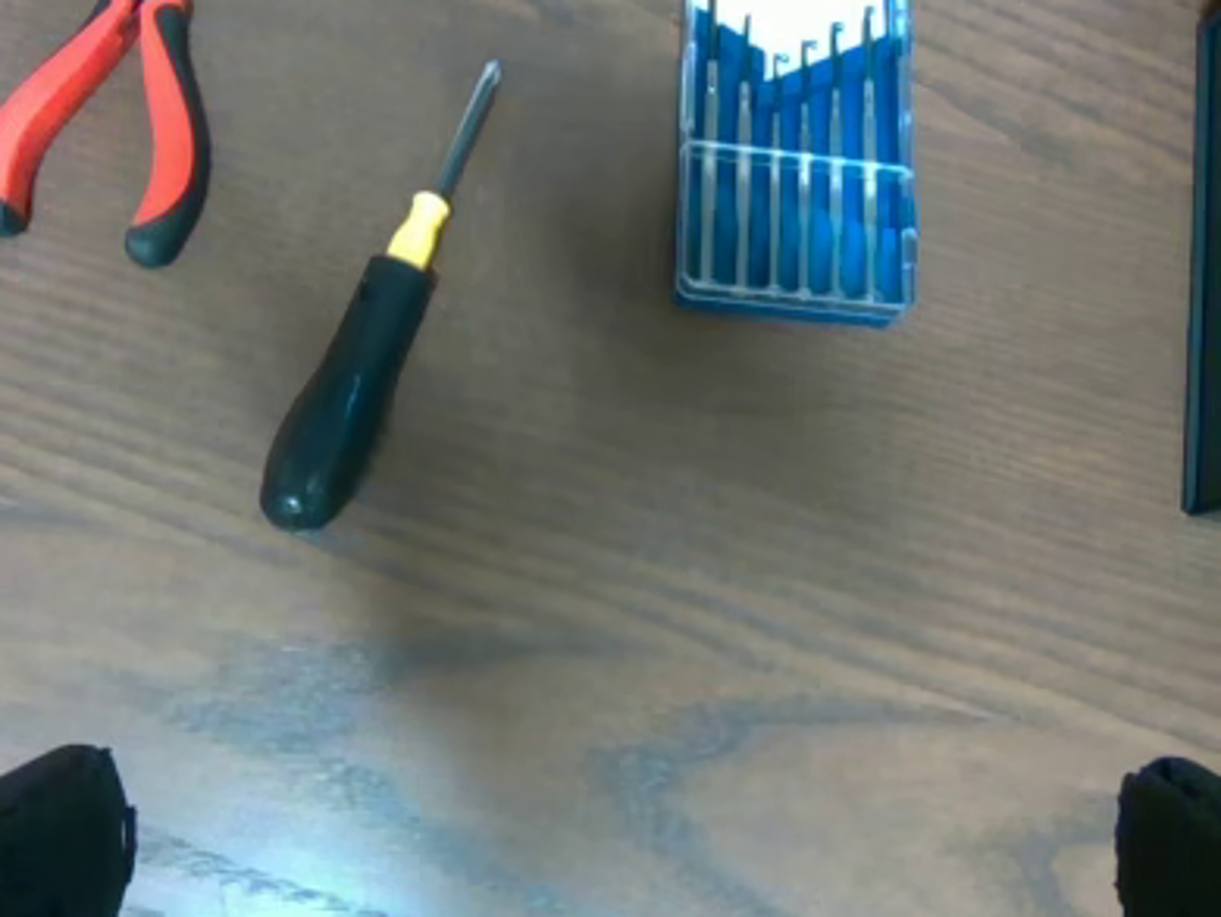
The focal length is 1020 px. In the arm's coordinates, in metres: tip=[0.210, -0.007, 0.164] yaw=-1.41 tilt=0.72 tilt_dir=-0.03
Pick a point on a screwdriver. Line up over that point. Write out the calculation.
Screwdriver: pixel (324, 442)
Spot straight below the gripper: (510, 744)
Offset right in the picture ≈ -0.052 m
Offset up in the picture ≈ 0.074 m
Picture right, in the arm's axes = (cos(yaw), sin(yaw)) = (cos(-1.41), sin(-1.41)) = (0.160, -0.987)
Picture up, in the arm's axes = (-sin(yaw), cos(yaw)) = (0.987, 0.160)
Move = offset right × picture right + offset up × picture up = -0.052 × (0.160, -0.987) + 0.074 × (0.987, 0.160) = (0.065, 0.063) m
Target = tip + move = (0.210, -0.007) + (0.065, 0.063) = (0.275, 0.056) m
Distance to move = √(0.065² + 0.063²) = 0.091 m
Lined up before moving (within 0.02 m)? 0.091 ≥ 0.02, so no
